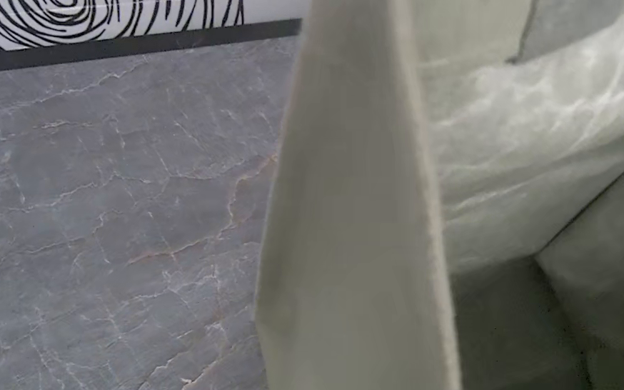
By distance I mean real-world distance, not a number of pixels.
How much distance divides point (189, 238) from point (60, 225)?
0.289ft

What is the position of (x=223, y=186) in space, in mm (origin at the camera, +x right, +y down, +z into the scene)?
(-67, -4, 401)

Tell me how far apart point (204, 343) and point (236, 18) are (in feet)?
0.99

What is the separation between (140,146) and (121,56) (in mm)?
84

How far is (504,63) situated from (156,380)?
1.001 ft

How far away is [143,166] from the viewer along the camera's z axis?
0.40 metres

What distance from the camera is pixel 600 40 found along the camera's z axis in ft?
0.37

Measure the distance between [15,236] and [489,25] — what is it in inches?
14.69

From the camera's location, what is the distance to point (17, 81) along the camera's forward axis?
431mm

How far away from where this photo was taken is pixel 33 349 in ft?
1.10

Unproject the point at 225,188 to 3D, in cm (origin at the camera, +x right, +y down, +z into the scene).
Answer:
(-6.4, -0.2, 40.0)

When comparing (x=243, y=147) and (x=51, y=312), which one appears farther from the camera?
(x=243, y=147)

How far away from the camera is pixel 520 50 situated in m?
0.10

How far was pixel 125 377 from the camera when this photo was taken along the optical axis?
13.01 inches

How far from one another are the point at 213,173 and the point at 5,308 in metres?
0.16

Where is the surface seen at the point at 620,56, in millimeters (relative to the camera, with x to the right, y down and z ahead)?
(84, -35, 125)

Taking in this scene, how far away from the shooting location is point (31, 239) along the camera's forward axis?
1.219 ft

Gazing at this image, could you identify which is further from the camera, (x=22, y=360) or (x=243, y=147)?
(x=243, y=147)

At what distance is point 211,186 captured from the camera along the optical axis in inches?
15.74

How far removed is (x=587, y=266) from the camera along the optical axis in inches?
10.15
